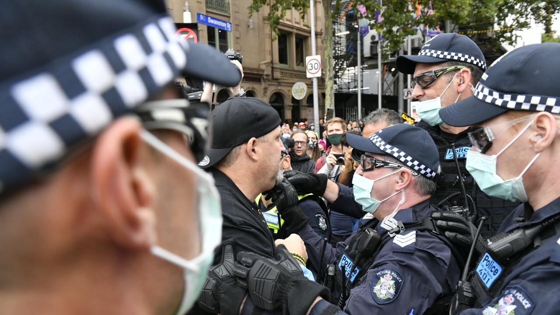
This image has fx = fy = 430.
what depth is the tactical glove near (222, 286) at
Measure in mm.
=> That's 705mm.
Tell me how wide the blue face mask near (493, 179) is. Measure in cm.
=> Close to 14.6cm.
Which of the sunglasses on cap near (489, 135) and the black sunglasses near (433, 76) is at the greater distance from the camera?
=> I'd go with the black sunglasses.
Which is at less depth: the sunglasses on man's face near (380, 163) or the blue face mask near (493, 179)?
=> It's the blue face mask.
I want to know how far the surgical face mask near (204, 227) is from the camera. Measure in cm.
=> Around 42.5cm.
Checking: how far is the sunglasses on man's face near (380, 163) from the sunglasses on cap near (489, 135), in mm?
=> Close to 296mm.
